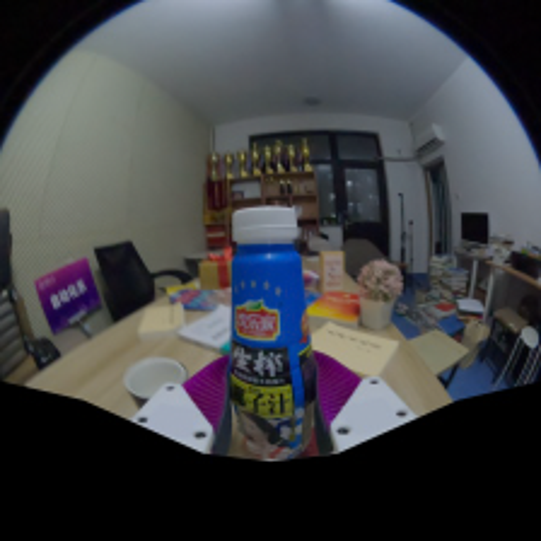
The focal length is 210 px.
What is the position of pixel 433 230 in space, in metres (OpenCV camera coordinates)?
(2.846, -0.681, 2.841)

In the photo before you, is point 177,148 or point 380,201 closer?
point 177,148

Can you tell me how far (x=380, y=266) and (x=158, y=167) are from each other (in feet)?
8.239

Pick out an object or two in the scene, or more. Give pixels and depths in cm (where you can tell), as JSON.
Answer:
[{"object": "blue bottle", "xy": [266, 327], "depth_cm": 9.5}, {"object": "white bowl", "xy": [155, 375]}, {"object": "cluttered long table", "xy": [109, 358], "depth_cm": 31.1}]

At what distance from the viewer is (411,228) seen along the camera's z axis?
109.99 inches

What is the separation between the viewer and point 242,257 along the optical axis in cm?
10.0

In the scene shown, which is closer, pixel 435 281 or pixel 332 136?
pixel 435 281

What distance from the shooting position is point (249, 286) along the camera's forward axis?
0.317 feet

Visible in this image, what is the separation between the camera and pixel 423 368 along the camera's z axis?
26.0cm

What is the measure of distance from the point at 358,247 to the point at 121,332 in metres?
2.837

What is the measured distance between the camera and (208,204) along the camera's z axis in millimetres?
3253

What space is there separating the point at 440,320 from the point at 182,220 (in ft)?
10.365

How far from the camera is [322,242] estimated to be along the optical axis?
8.989 feet

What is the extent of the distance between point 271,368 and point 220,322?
1.443 ft

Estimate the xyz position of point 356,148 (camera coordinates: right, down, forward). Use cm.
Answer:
(143.2, -205.0, 294.1)

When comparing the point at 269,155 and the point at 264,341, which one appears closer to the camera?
the point at 264,341

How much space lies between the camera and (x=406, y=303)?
90.60 inches

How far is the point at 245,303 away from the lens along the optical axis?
98 millimetres
